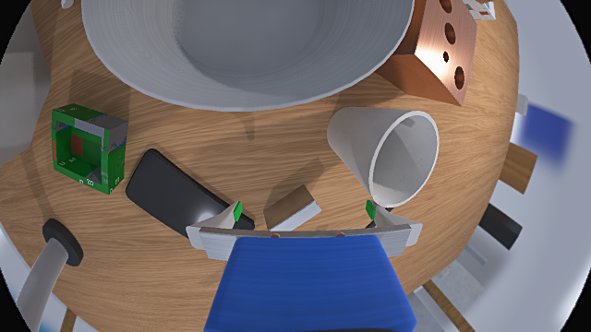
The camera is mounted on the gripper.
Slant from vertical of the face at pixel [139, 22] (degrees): 12 deg
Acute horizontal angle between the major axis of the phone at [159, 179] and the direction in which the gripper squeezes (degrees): 49 deg
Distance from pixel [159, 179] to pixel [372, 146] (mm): 182 mm
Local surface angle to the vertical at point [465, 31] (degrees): 90 deg
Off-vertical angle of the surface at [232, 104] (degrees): 10 deg
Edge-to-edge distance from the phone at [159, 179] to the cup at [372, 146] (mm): 115 mm
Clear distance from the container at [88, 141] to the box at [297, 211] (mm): 159 mm
